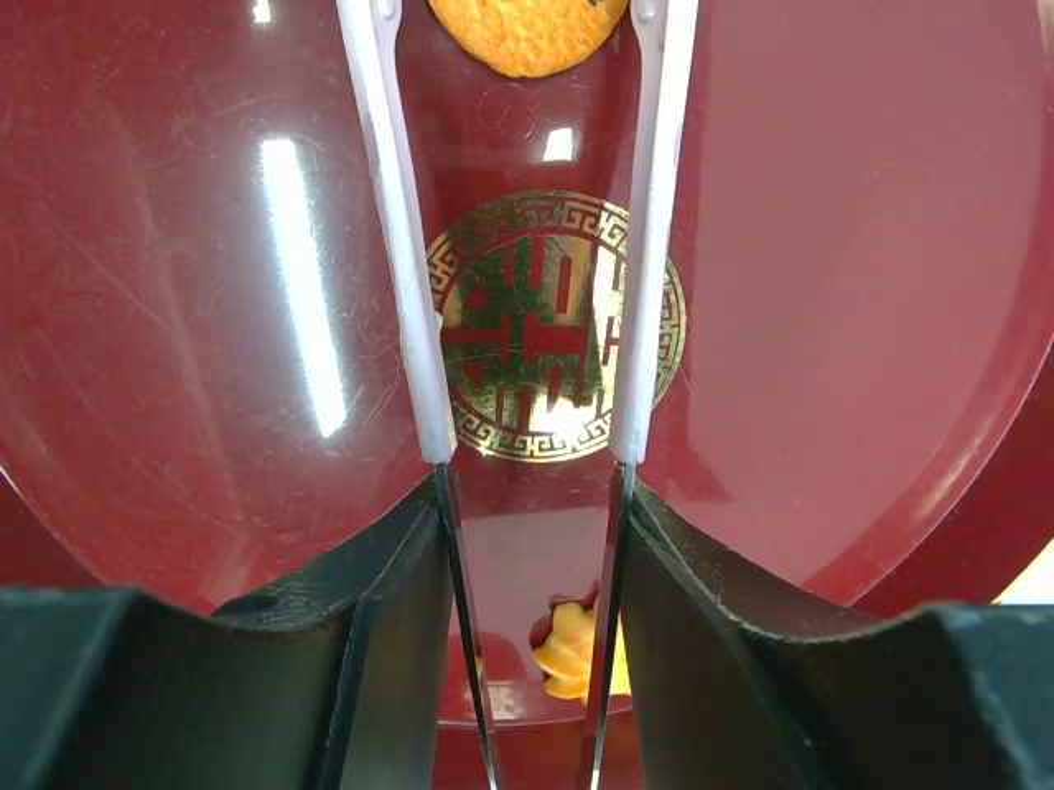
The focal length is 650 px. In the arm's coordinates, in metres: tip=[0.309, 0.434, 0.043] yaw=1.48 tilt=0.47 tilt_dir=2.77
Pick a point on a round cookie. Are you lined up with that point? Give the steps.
Round cookie: pixel (521, 37)
Spot straight below the gripper: (522, 437)
Gap right in the picture ≈ 0.000 m
Gap up in the picture ≈ 0.091 m
Picture right, in the arm's axes = (cos(yaw), sin(yaw)) = (cos(1.48), sin(1.48)) = (0.091, 0.996)
Picture up, in the arm's axes = (-sin(yaw), cos(yaw)) = (-0.996, 0.091)
Move = gap right × picture right + gap up × picture up = 0.000 × (0.091, 0.996) + 0.091 × (-0.996, 0.091) = (-0.091, 0.008) m
New position = tip + move = (0.309, 0.434) + (-0.091, 0.008) = (0.218, 0.442) m
Distance to move = √((-0.091)² + 0.008²) = 0.091 m
Lined up (within 0.02 m)? 0.091 ≥ 0.02, so no
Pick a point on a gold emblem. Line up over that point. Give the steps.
Gold emblem: pixel (524, 270)
Spot straight below the gripper: (522, 437)
Gap right in the picture ≈ 0.001 m
Gap up in the picture ≈ 0.044 m
Picture right, in the arm's axes = (cos(yaw), sin(yaw)) = (cos(1.48), sin(1.48)) = (0.091, 0.996)
Picture up, in the arm's axes = (-sin(yaw), cos(yaw)) = (-0.996, 0.091)
Move = gap right × picture right + gap up × picture up = 0.001 × (0.091, 0.996) + 0.044 × (-0.996, 0.091) = (-0.044, 0.005) m
New position = tip + move = (0.309, 0.434) + (-0.044, 0.005) = (0.265, 0.439) m
Distance to move = √((-0.044)² + 0.005²) = 0.044 m
Lined up before the move (within 0.02 m)? 0.044 ≥ 0.02, so no
